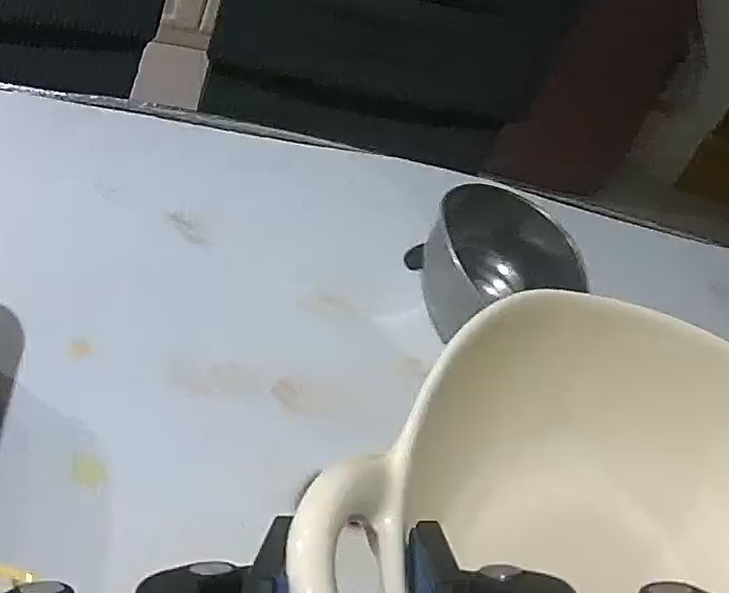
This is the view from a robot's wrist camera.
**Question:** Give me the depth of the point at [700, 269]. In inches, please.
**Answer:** 21.7 in

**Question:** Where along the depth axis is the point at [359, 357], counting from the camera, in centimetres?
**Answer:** 36.5 cm

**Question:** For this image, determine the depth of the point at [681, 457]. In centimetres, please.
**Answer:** 21.6 cm

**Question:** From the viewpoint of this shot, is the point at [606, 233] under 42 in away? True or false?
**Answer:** True

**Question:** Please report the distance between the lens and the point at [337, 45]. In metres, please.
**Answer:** 0.799 m

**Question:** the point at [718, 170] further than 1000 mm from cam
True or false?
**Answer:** True

